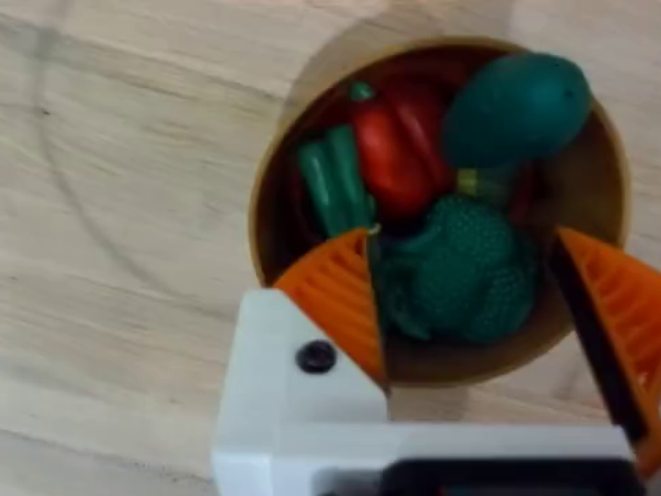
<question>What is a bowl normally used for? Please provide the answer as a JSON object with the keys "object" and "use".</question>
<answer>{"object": "bowl", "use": "holding food or other items"}</answer>
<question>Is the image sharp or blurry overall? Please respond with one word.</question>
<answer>Blurry</answer>
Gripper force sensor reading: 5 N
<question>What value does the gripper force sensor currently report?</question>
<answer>5 N</answer>
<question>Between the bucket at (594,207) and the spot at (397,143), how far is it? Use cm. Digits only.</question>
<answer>7.6</answer>
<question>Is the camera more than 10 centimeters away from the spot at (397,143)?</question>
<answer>yep</answer>
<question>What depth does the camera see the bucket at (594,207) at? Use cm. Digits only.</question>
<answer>18.3</answer>
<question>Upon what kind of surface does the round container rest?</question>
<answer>A light wooden surface</answer>
